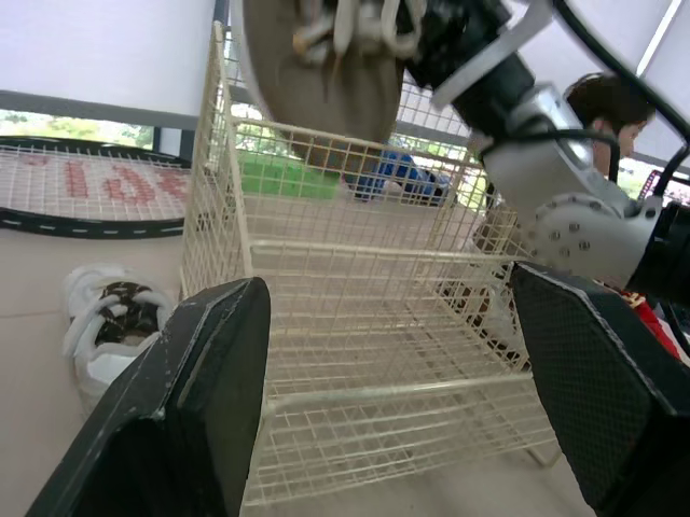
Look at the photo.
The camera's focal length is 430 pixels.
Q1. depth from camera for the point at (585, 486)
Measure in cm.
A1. 7.1

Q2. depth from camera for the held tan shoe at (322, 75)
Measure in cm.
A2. 24.3

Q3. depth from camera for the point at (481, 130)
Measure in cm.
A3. 24.2

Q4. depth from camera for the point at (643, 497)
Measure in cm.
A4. 6.1

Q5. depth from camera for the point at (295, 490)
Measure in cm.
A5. 23.5

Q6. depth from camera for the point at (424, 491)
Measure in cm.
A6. 25.5

